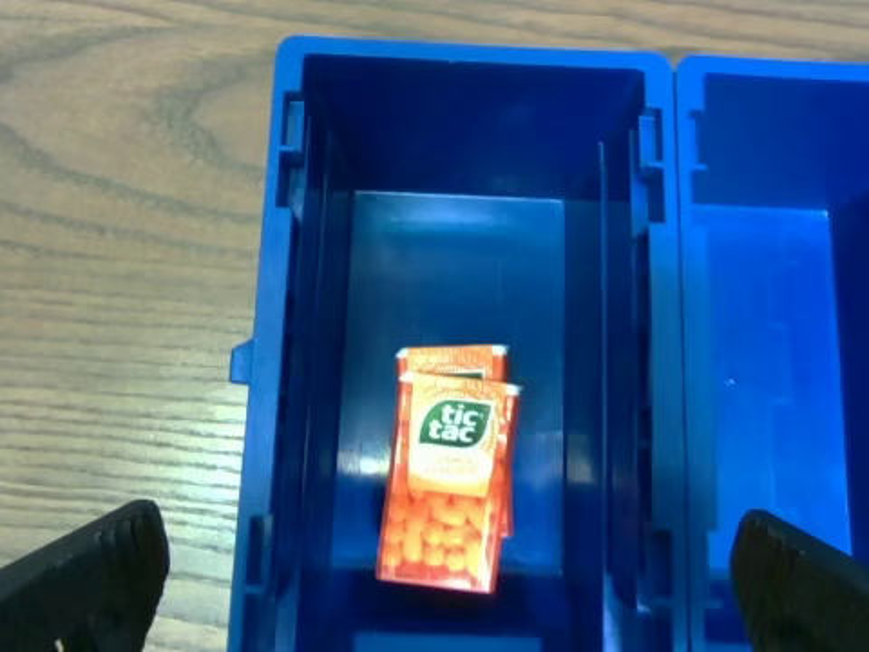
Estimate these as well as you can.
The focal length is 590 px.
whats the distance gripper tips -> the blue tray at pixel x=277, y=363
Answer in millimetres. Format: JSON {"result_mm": 57}
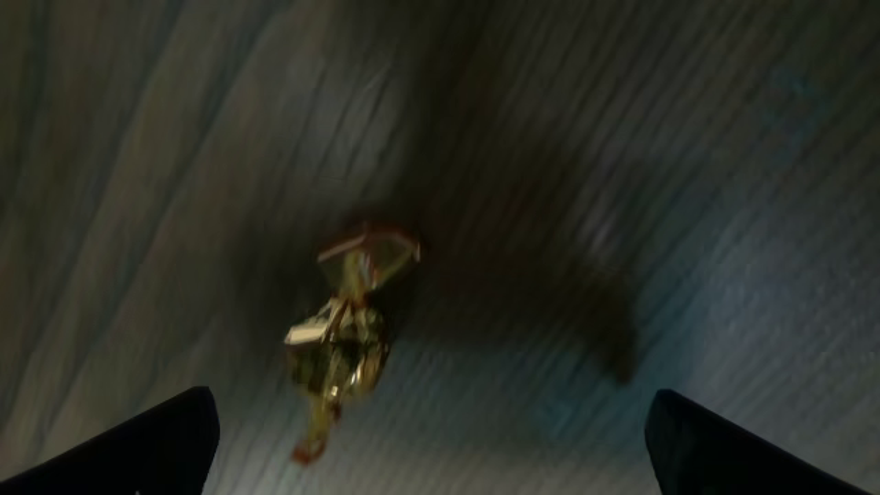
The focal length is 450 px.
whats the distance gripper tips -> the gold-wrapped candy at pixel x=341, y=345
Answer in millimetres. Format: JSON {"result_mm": 24}
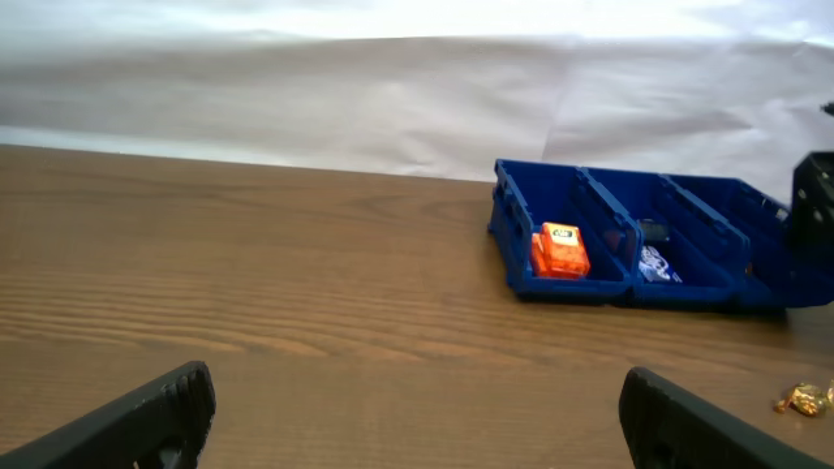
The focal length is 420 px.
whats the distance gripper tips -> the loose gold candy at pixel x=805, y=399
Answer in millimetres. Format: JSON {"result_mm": 374}
